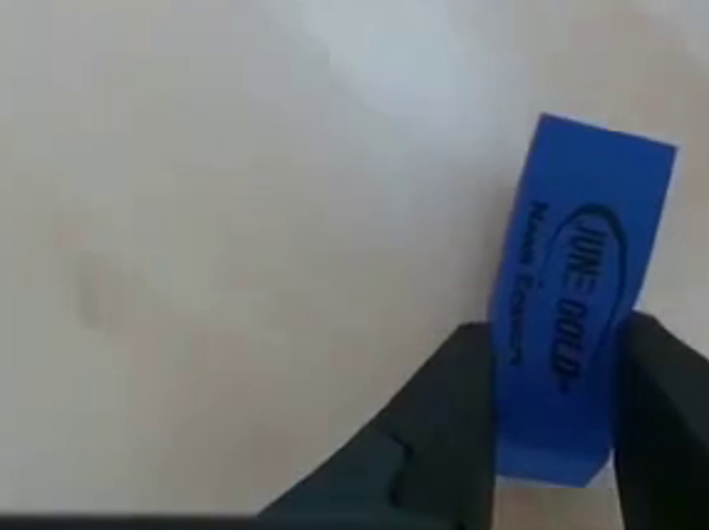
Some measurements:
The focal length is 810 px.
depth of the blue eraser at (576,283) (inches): 4.1
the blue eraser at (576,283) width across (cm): 1.7
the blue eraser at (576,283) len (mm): 47
